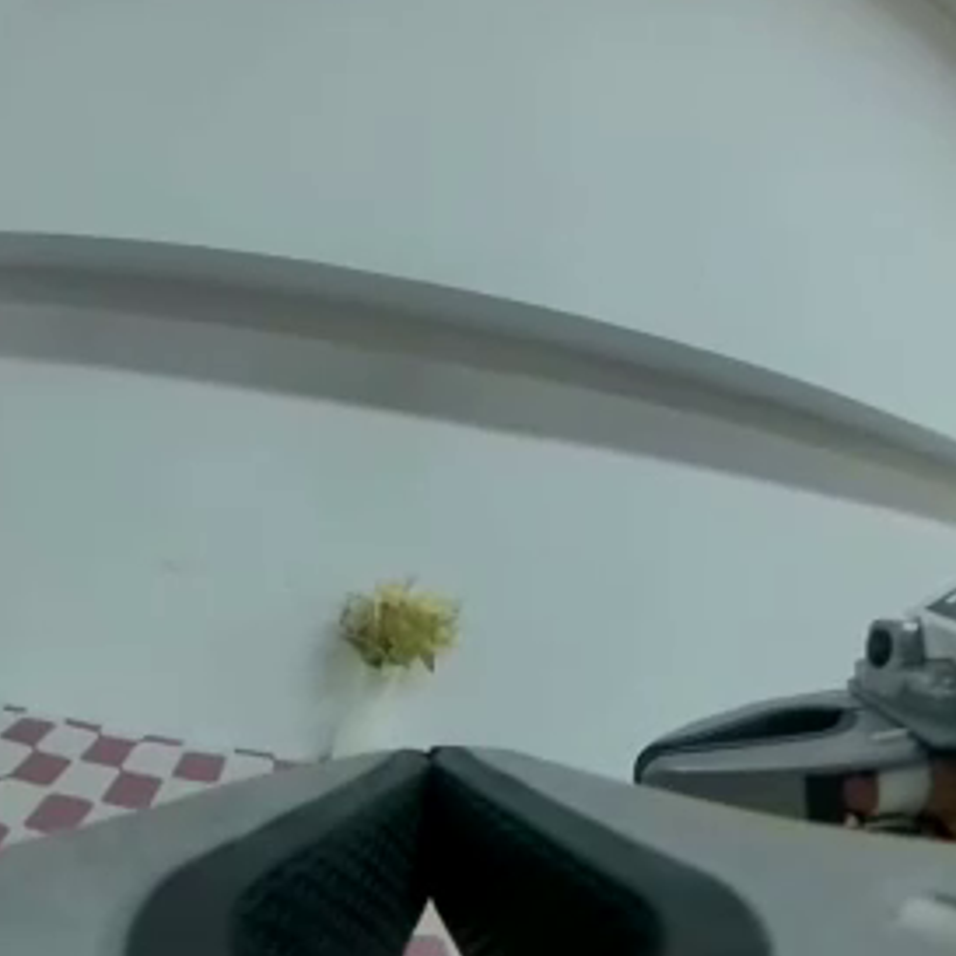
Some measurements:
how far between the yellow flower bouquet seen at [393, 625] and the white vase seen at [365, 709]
Approx. 13.7 centimeters

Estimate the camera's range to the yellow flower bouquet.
Approx. 70.3 centimeters

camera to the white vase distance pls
Approx. 72.1 centimeters

